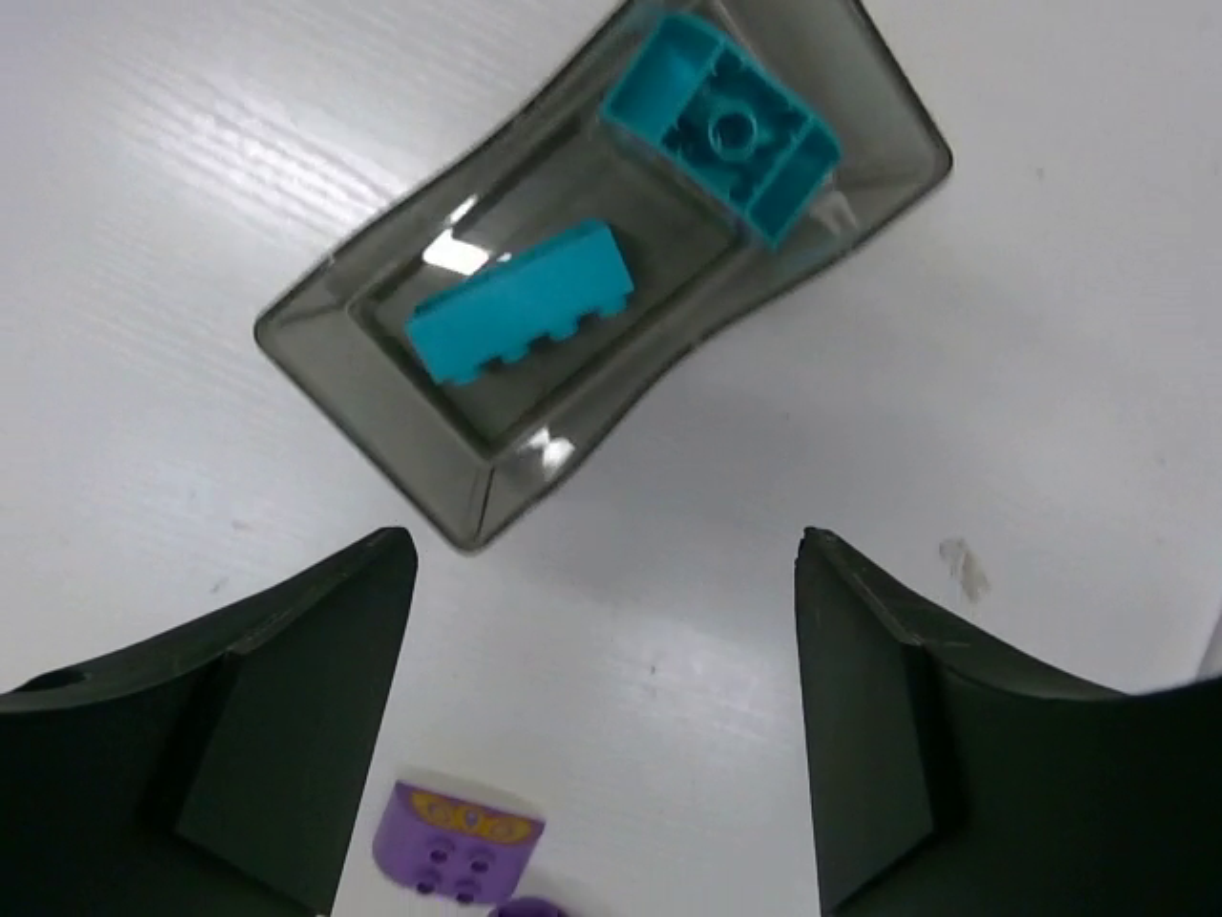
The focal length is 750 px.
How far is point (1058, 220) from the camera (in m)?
0.251
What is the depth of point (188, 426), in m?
0.249
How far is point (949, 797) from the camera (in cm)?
7.5
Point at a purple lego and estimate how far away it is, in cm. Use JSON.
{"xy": [464, 851], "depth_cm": 28.4}
